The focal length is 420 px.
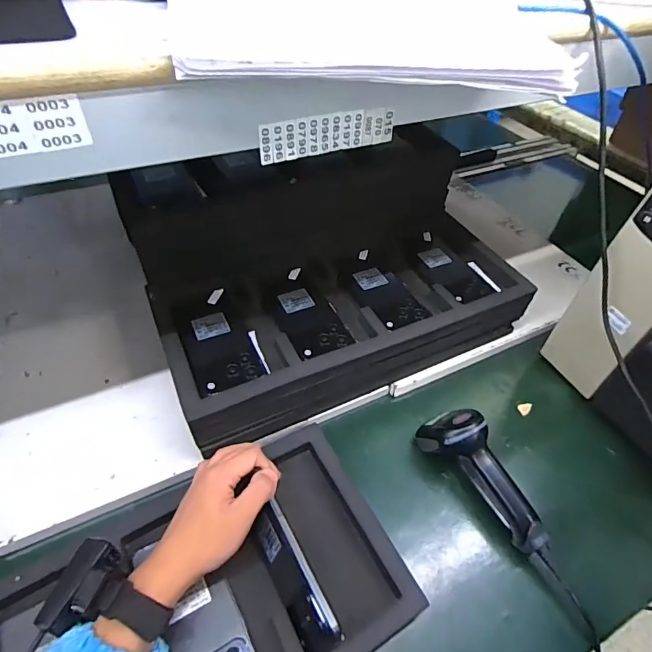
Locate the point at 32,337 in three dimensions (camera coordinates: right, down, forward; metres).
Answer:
(-0.432, 0.017, 0.622)

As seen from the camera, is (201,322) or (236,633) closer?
(236,633)

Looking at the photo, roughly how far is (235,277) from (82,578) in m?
0.364

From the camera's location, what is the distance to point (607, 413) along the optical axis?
58.2 centimetres

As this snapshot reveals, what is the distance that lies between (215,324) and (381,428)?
25.0 cm

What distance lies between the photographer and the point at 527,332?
2.166 feet

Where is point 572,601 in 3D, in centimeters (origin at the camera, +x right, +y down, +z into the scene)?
(24.9, 27.8, 42.7)

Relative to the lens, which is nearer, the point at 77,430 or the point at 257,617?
the point at 257,617

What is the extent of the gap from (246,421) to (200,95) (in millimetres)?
323

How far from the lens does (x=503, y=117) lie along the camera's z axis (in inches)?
49.41

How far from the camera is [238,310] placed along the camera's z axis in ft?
1.771

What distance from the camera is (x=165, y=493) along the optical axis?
464mm

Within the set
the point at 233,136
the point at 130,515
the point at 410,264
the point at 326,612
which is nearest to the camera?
the point at 233,136

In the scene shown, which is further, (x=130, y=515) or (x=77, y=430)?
(x=77, y=430)

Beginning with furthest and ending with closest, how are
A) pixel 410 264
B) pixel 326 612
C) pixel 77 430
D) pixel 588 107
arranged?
1. pixel 588 107
2. pixel 410 264
3. pixel 77 430
4. pixel 326 612

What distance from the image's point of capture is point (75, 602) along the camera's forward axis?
343 mm

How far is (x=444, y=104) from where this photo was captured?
1.170 feet

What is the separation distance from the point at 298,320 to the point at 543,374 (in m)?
0.379

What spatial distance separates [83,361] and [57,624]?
0.371m

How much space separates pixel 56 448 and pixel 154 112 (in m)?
0.416

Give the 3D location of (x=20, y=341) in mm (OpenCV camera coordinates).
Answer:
(-445, 22, 615)

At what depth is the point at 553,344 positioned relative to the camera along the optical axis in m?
0.602

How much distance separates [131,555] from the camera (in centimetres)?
43.4
